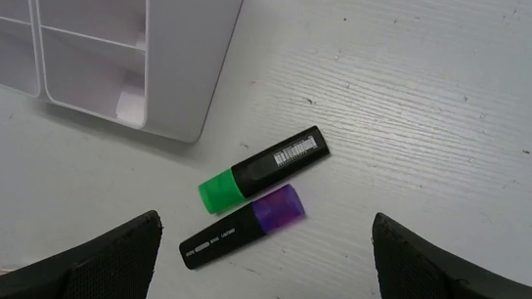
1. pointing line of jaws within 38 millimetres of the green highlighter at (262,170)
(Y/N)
N
